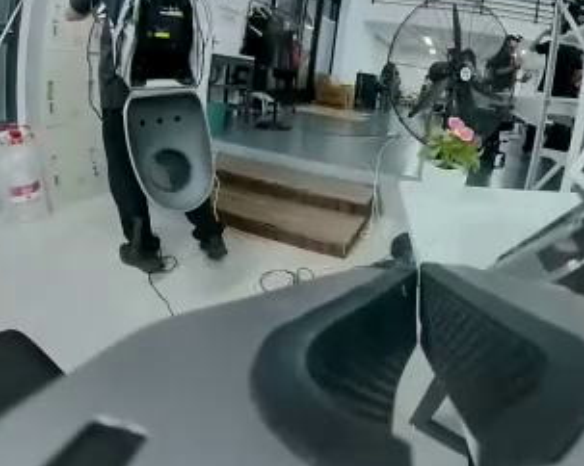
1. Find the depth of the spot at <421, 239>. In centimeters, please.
38.8cm
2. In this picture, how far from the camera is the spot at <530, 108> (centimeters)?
158.6cm
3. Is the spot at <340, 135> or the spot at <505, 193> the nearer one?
the spot at <505, 193>
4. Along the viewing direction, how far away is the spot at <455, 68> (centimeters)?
101.8cm
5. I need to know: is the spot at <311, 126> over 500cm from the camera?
no
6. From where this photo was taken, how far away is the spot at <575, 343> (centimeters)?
4.9cm
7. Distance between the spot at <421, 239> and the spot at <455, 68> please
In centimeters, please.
111.1cm
